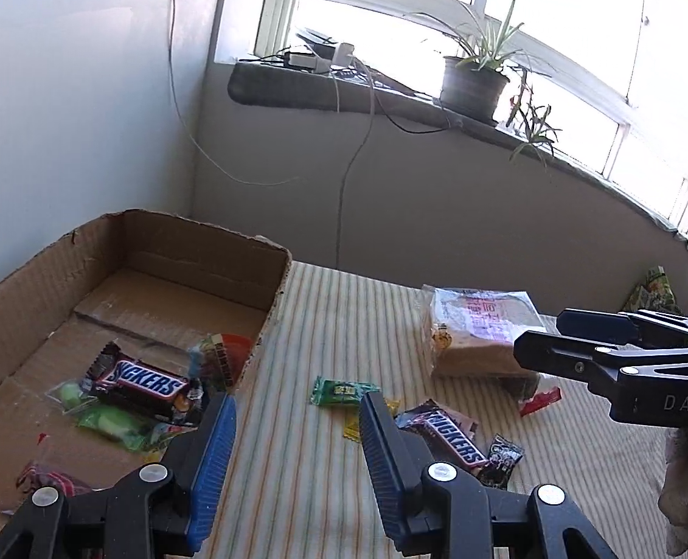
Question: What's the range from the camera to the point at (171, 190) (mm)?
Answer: Somewhere near 574mm.

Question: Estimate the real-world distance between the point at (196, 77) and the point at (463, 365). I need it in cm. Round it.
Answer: Best guess: 59cm.

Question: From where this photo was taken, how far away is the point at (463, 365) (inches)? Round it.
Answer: About 11in from the camera.

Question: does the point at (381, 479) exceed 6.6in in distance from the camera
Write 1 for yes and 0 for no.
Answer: 0

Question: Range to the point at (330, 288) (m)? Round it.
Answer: I'd estimate 0.37m.

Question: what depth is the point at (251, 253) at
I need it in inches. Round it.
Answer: Somewhere near 11in.

